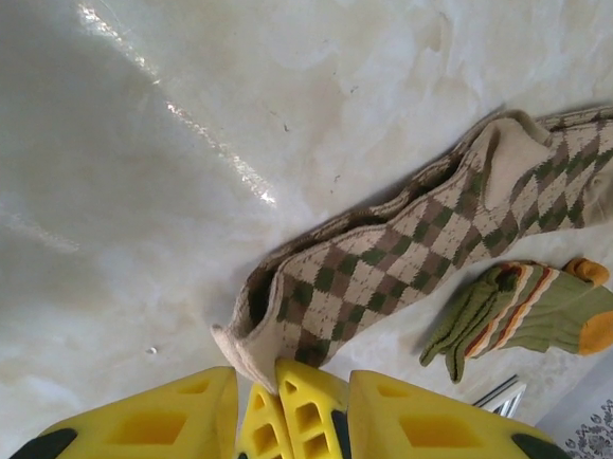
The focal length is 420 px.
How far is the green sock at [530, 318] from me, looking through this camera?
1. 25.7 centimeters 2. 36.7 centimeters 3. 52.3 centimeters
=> 2
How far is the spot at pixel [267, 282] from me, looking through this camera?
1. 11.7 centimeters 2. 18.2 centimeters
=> 2
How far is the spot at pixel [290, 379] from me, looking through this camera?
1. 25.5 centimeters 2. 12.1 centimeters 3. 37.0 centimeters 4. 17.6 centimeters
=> 4
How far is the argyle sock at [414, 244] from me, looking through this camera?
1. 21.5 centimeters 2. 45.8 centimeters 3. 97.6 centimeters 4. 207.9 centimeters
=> 1
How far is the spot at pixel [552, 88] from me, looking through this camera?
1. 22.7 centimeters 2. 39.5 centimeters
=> 1
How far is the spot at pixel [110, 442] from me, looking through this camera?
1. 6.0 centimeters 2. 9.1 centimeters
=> 1
